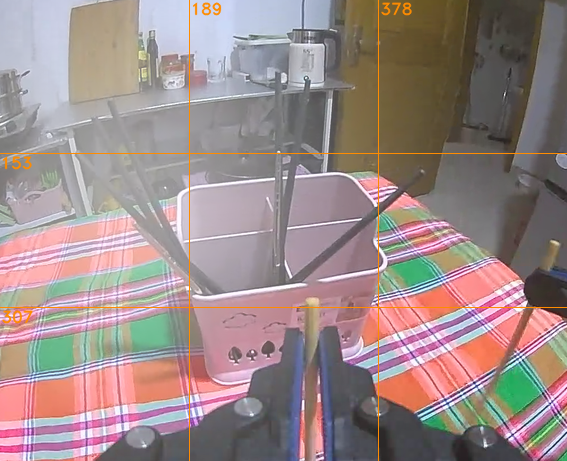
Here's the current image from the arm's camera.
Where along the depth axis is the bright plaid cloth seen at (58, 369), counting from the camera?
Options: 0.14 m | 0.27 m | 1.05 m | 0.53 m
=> 0.27 m
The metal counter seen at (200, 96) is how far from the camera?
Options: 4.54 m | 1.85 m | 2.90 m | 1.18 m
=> 1.18 m
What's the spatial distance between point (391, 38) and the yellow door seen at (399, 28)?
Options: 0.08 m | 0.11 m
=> 0.08 m
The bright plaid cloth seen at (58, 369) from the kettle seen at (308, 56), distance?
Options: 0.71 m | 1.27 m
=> 1.27 m
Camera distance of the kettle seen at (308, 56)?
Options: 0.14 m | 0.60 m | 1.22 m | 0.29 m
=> 1.22 m
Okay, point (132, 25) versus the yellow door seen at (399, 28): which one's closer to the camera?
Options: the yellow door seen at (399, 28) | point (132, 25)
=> point (132, 25)
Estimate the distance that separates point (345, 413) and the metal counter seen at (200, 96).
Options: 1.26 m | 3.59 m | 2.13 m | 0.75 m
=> 1.26 m
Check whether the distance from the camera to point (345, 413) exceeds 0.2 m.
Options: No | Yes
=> No
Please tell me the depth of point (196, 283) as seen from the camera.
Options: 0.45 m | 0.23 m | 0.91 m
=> 0.23 m
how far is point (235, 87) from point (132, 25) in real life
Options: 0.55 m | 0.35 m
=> 0.55 m
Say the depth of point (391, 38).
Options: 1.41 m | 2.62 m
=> 1.41 m
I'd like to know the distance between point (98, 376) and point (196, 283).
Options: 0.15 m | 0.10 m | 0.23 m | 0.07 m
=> 0.15 m
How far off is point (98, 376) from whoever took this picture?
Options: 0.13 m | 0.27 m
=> 0.27 m
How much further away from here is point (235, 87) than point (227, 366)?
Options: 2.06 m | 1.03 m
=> 1.03 m
